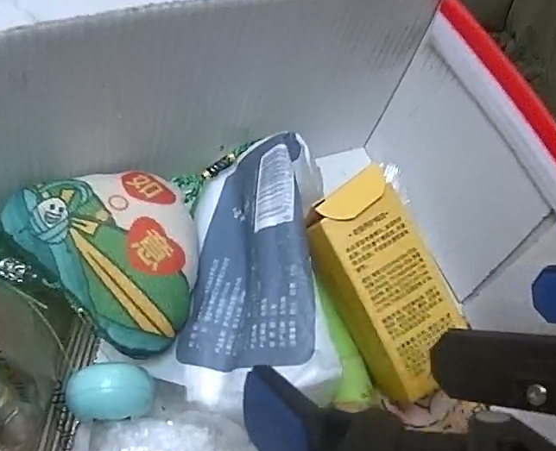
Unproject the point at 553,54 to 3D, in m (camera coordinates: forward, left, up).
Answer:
(0.628, -0.303, 0.176)

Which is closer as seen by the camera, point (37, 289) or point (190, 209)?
point (37, 289)

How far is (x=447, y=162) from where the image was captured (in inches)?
11.72

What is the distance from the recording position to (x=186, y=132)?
0.26 metres

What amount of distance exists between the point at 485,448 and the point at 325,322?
0.395 ft

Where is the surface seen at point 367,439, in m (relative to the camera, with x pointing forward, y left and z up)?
(0.093, -0.015, -0.032)

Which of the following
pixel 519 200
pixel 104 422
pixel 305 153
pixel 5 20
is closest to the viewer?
pixel 104 422

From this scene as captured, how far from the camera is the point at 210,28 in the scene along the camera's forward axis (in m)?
0.22

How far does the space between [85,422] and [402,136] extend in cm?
20.6

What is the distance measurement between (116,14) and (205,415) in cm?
13.9

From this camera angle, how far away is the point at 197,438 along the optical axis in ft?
0.70

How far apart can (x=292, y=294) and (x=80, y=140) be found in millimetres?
98

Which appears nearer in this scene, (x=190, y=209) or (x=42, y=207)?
(x=42, y=207)

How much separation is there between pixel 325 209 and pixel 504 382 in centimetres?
9.0

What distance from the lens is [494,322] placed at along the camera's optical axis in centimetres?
29.2

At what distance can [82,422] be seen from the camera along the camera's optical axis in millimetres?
204

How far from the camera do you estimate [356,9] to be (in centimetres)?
25.2

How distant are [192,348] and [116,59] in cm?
10.5

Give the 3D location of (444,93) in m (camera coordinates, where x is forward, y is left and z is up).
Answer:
(0.287, -0.078, 0.059)

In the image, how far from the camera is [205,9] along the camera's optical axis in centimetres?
21.5

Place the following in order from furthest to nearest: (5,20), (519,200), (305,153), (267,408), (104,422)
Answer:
(5,20)
(519,200)
(305,153)
(104,422)
(267,408)

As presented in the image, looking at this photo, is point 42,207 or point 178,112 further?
point 178,112

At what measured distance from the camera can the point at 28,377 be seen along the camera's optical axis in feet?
0.66
